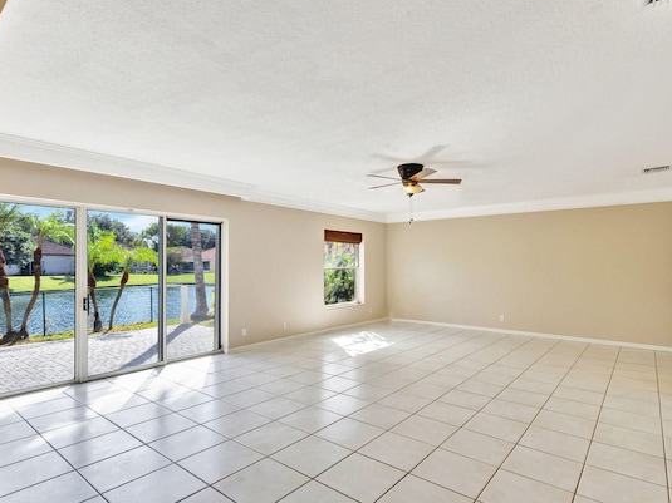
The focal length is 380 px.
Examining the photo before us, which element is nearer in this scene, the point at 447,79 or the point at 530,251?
the point at 447,79

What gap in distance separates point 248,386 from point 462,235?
17.2 ft

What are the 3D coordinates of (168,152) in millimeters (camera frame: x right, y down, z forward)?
(-1755, -1049, 4125)

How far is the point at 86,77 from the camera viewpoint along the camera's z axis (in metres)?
2.49

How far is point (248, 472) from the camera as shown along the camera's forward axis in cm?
256

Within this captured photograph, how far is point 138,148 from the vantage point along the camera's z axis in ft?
13.1

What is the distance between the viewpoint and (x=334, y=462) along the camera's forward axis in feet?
8.71

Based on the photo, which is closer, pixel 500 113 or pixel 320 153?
pixel 500 113

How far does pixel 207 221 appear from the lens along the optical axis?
574 cm

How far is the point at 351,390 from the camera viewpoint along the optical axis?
161 inches

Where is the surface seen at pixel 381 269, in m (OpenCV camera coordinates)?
(1.05, 0.40, 8.77)

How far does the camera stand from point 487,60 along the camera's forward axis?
2207mm

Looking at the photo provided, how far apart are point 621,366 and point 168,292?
6041 mm

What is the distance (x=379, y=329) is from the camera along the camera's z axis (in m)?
7.74

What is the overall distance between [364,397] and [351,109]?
2741mm

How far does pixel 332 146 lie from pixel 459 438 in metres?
2.82

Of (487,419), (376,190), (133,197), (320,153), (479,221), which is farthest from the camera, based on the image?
(479,221)

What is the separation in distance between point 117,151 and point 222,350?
310 cm

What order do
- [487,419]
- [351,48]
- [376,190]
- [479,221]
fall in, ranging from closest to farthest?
1. [351,48]
2. [487,419]
3. [376,190]
4. [479,221]

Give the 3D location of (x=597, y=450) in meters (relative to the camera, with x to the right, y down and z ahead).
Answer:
(1.90, 1.45, 2.73)

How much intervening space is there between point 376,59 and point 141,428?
10.9 feet

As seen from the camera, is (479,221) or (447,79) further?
(479,221)

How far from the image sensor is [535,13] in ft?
5.85
